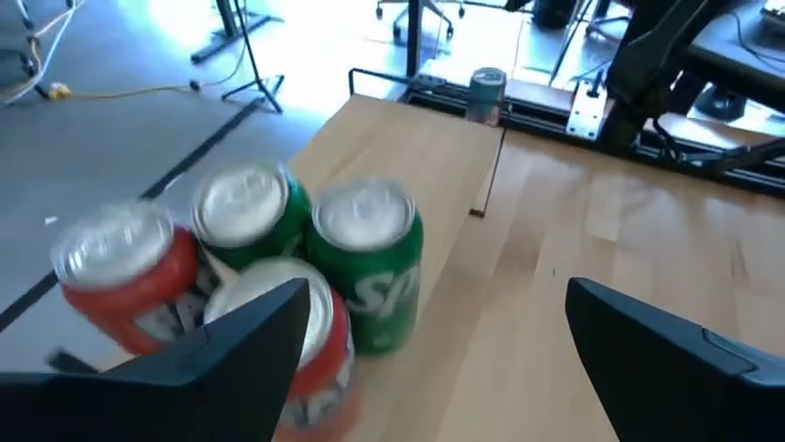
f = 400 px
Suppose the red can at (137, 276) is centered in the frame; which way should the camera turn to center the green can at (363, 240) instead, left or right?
Right.
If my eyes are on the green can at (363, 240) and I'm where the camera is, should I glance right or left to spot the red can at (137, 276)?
Left.
